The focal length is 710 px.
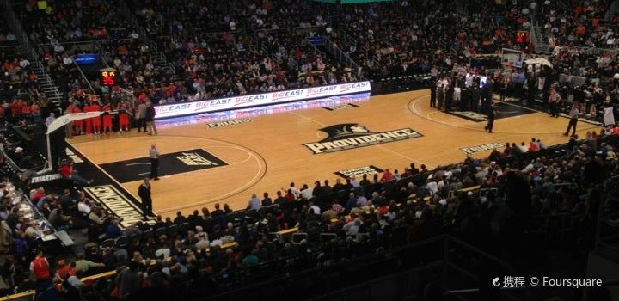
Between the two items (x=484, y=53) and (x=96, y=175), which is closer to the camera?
(x=96, y=175)

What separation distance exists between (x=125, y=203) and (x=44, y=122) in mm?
8979

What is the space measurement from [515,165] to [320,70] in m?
19.1

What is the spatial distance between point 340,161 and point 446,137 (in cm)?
546

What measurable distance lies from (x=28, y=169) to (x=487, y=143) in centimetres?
1643

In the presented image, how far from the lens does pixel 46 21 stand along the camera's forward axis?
3503 centimetres

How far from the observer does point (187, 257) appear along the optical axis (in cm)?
1380

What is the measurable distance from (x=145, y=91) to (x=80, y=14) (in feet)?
24.9

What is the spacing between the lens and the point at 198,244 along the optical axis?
15.3 meters

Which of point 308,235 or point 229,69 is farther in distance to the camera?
point 229,69

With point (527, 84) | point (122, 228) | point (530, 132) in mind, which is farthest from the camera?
point (527, 84)

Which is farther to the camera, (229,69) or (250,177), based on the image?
(229,69)

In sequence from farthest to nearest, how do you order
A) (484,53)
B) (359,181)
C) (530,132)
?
(484,53)
(530,132)
(359,181)

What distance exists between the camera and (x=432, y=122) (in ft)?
101

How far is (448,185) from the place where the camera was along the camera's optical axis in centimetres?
1862

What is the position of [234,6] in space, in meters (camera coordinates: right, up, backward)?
(-4.41, 8.44, -41.69)

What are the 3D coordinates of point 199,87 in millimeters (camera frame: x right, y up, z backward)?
(-5103, 2941, -33125)

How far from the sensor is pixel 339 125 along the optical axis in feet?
98.3

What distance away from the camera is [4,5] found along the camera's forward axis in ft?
115

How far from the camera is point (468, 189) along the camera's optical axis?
1828 cm

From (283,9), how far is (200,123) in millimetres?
15104

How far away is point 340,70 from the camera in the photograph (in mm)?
37969

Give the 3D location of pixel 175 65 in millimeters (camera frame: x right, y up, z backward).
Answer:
(-6710, 4251, -35719)
